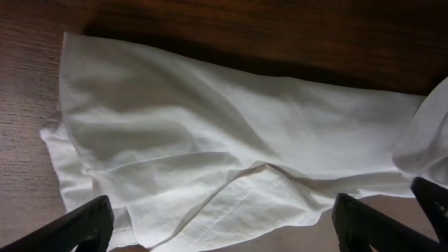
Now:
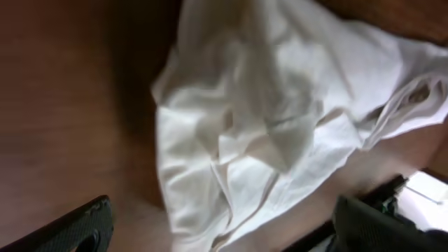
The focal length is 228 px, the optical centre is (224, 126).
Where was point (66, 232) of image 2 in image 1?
on the gripper
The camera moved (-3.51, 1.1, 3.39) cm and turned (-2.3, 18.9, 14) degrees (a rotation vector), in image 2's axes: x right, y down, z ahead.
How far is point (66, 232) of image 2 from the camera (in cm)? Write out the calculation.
Match in image 1: it moves with the camera, so can't triangulate
Estimated depth: about 6.9 cm
